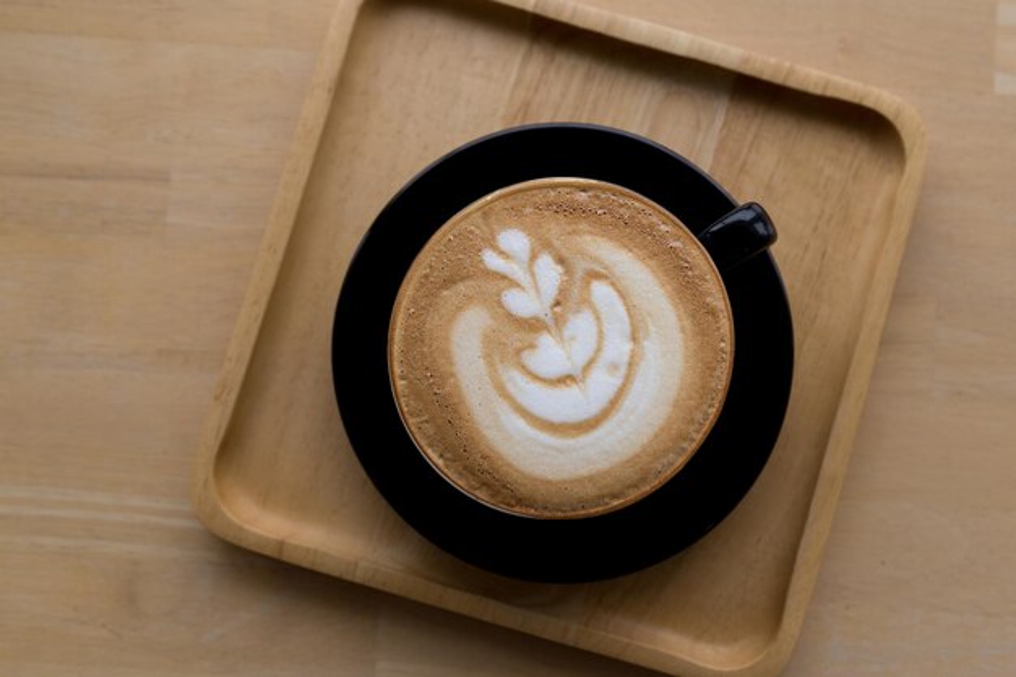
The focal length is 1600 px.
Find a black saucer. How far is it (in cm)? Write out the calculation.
Position in the image: (557, 536)
Edges: (408, 185), (703, 533)
Span in the image = √((703 − 408)² + (533 − 185)²) = 456 px
Real span ≈ 15.0 cm
Depth = focal length × real span ÷ span in the image = 1600 × 15.0 ÷ 456 = 52.6 cm
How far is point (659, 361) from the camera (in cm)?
48.7
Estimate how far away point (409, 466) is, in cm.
53.0
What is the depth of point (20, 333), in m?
0.570
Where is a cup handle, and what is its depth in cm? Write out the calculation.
Position in the image: (739, 236)
Edges: (710, 254), (768, 218)
Span in the image = √((768 − 710)² + (254 − 218)²) = 68 px
Real span ≈ 2.1 cm
Depth = focal length × real span ÷ span in the image = 1600 × 2.1 ÷ 68 = 49.4 cm
